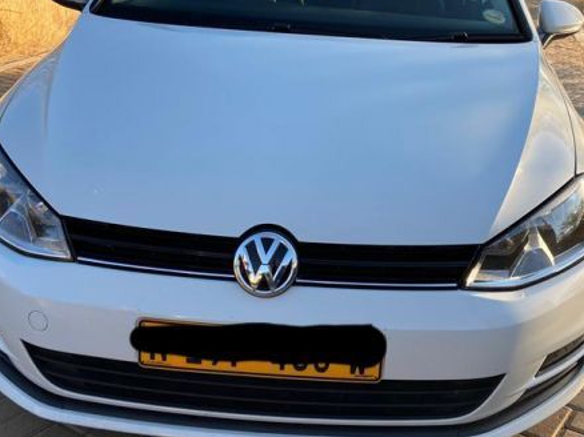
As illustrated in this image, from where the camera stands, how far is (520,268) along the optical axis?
6.57ft

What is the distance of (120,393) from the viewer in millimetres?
2025

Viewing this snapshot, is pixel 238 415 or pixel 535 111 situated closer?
pixel 238 415

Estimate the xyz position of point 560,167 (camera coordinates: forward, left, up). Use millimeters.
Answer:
(2208, -769, 147)

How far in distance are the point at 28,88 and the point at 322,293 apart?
1337mm

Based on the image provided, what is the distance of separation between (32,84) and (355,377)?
151cm

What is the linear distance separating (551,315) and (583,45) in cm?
850

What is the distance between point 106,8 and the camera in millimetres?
3129

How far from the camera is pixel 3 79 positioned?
688cm

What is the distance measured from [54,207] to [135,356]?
0.45 metres

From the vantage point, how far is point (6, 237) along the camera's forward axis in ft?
6.93

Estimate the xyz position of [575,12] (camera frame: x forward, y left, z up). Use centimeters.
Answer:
(349, -129, 94)

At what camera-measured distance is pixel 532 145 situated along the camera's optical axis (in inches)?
88.4

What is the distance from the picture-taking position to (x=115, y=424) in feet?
6.74

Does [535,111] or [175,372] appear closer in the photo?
[175,372]

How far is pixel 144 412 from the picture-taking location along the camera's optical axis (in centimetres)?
204

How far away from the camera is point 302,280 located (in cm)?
192

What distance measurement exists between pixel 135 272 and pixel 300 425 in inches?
22.4

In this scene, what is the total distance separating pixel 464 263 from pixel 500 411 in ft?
1.42

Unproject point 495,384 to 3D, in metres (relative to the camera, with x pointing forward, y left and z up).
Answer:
(1.99, -0.52, -0.42)
